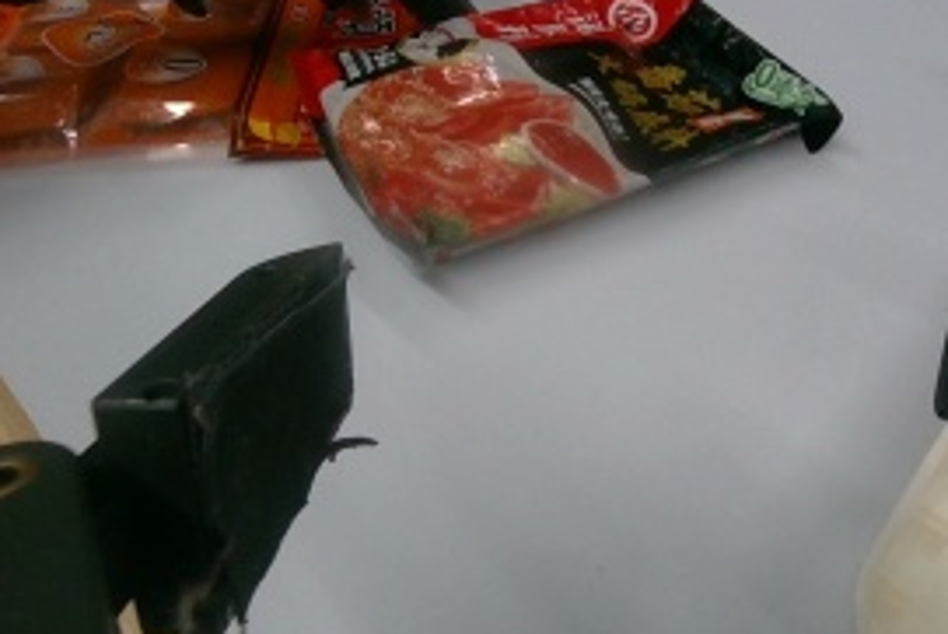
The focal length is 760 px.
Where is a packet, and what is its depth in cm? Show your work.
Position in the image: (522, 113)
Edge pixels: (336, 167), (751, 41)
Span in the image = √((751 - 336)² + (167 - 41)²) = 434 px
Actual span ≈ 19.8 cm
Depth = focal length × actual span / span in the image = 760 × 19.8 / 434 = 34.7 cm
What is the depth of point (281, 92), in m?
0.373
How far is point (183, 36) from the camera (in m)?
0.398
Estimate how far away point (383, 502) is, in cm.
23.2
